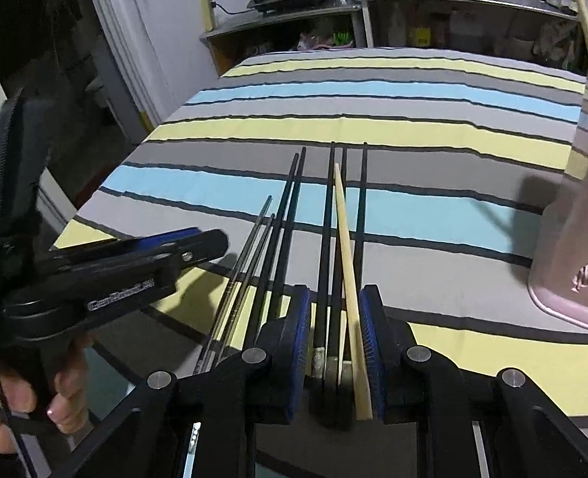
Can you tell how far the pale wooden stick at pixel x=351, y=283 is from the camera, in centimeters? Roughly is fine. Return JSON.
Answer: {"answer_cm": 18}
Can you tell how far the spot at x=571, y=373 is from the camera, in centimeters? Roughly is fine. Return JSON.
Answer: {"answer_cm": 11}
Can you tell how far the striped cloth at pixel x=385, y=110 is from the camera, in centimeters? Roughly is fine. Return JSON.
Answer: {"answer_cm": 31}
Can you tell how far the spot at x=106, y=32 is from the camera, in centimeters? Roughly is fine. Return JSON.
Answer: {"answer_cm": 94}
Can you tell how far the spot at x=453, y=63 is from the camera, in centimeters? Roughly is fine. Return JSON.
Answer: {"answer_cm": 36}
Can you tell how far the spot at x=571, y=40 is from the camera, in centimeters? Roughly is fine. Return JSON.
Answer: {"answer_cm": 73}
